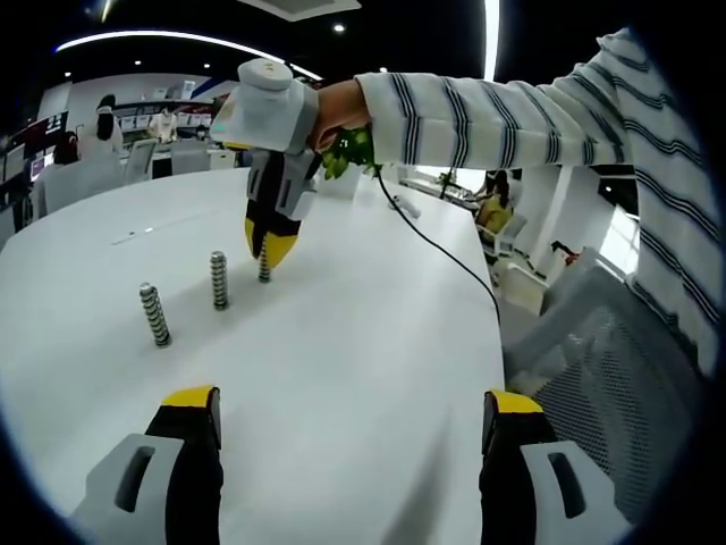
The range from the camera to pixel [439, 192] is 312 centimetres.
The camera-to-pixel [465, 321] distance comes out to 30 centimetres.
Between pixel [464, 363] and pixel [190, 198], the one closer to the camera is pixel [464, 363].
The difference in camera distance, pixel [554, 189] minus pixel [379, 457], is 320 centimetres.
